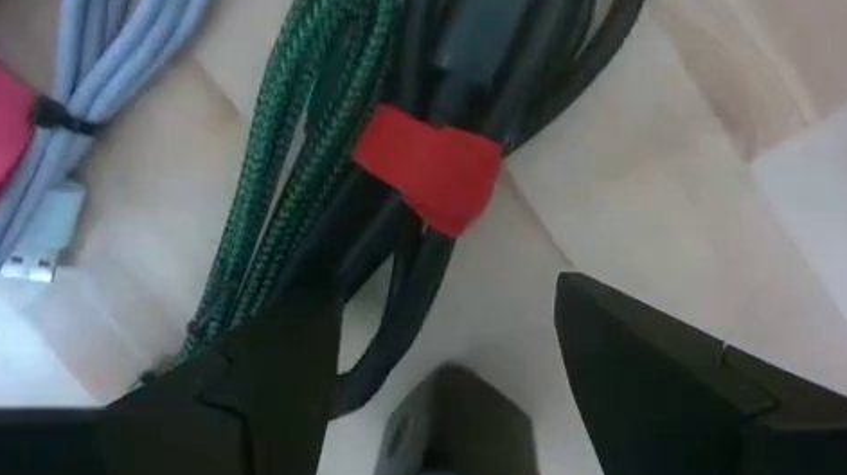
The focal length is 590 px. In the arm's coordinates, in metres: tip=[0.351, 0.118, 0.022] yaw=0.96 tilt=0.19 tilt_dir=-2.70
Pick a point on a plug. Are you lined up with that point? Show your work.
Plug: at (31, 263)
Spot straight below the gripper: (455, 268)
Offset right in the picture ≈ -0.110 m
Offset up in the picture ≈ -0.011 m
Picture right, in the arm's axes = (cos(yaw), sin(yaw)) = (cos(0.96), sin(0.96)) = (0.574, 0.819)
Picture up, in the arm's axes = (-sin(yaw), cos(yaw)) = (-0.819, 0.574)
Move = offset right × picture right + offset up × picture up = -0.110 × (0.574, 0.819) + (-0.011) × (-0.819, 0.574) = (-0.054, -0.096) m
New position = tip + move = (0.351, 0.118) + (-0.054, -0.096) = (0.297, 0.022) m
Distance to move = √((-0.054)² + (-0.096)²) = 0.110 m
Lined up (within 0.02 m)? 0.110 ≥ 0.02, so no
